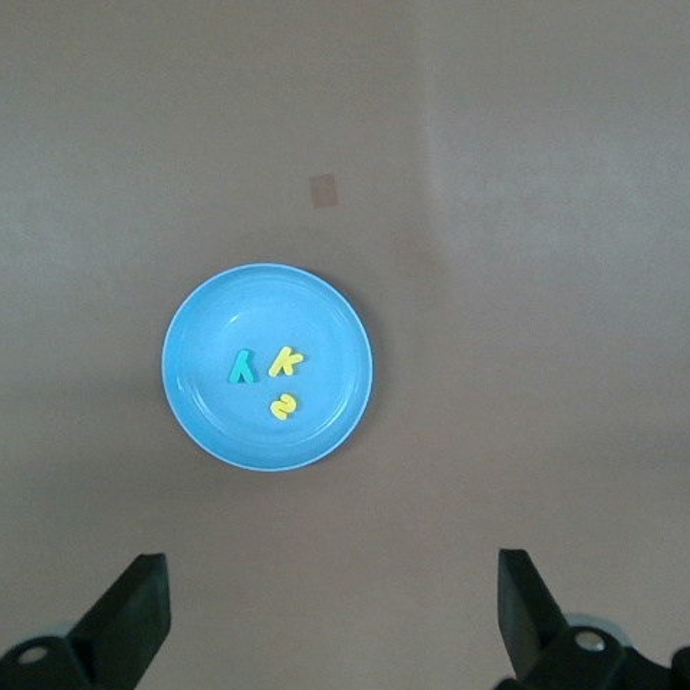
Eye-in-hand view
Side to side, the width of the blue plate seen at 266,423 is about 195mm.
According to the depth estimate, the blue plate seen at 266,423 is 547mm from the camera.
